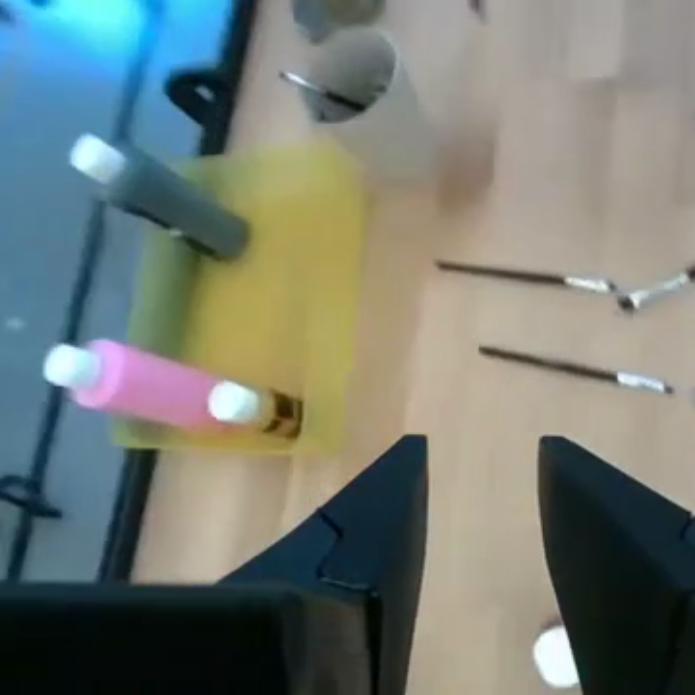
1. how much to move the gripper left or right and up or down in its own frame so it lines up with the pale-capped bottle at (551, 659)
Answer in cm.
The gripper should go 5.5 centimetres right and 19.9 centimetres down.
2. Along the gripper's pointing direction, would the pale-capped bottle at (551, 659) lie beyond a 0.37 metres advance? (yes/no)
No
